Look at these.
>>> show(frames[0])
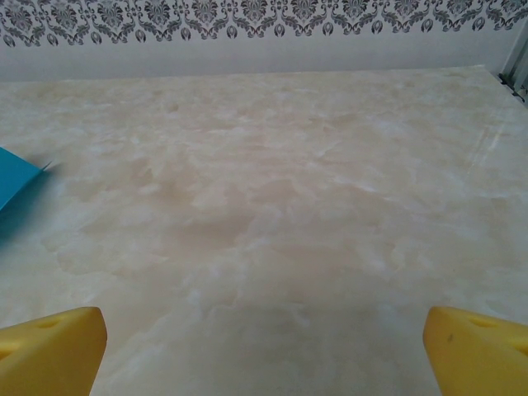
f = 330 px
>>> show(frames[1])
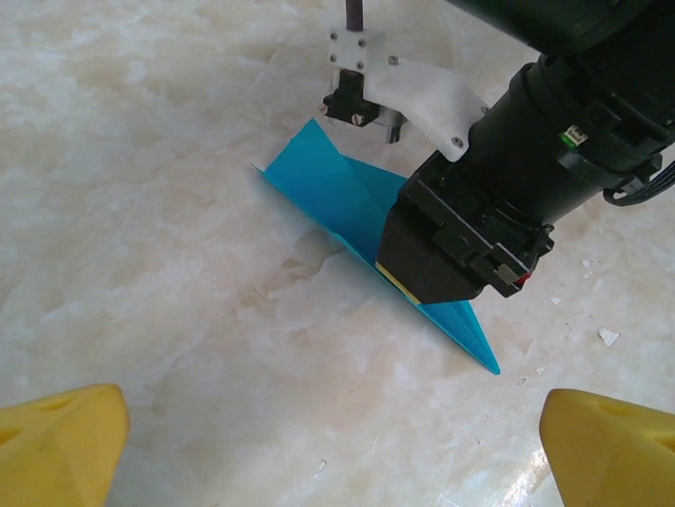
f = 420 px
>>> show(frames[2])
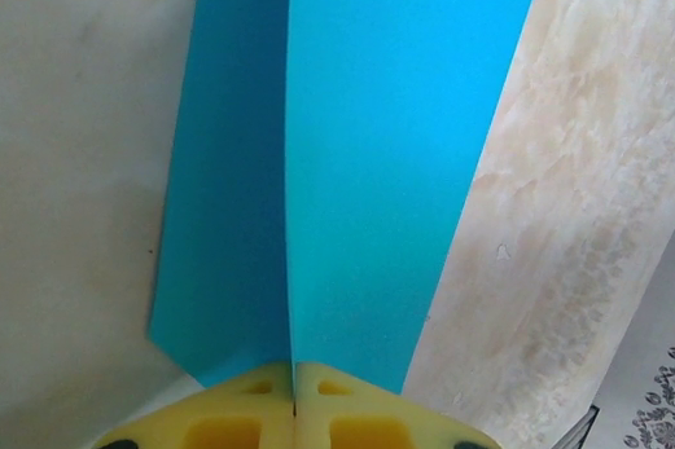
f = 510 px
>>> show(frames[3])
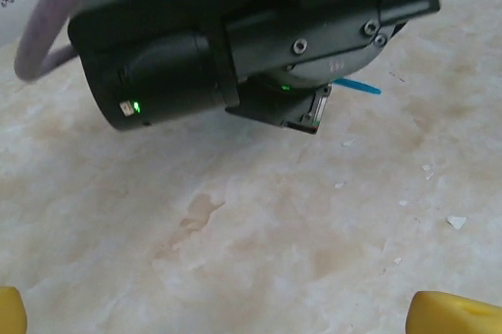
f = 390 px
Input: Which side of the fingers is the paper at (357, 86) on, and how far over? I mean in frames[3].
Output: Right: 0.135 m
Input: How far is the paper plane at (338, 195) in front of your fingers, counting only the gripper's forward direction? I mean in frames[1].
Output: 0.212 m
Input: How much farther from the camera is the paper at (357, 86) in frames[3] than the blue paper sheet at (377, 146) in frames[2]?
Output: 0.259 m
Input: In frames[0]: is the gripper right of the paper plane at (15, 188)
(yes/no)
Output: Yes
